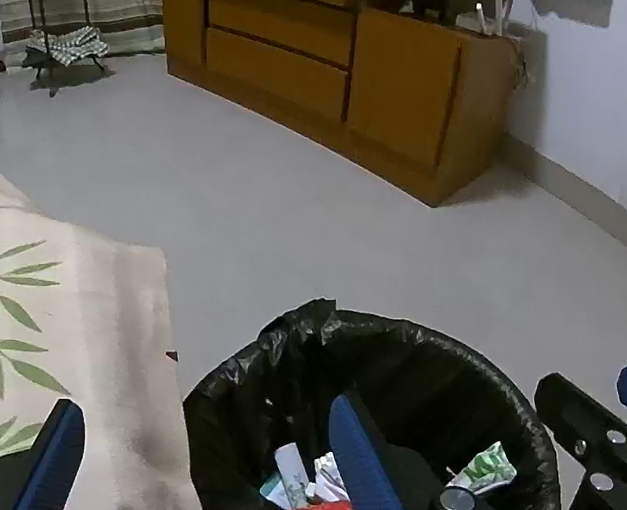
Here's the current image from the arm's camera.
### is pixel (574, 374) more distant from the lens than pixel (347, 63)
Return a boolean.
False

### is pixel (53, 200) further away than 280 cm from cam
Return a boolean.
False

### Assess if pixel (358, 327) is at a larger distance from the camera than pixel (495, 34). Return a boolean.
False

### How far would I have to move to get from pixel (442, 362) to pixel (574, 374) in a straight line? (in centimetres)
84.8 cm

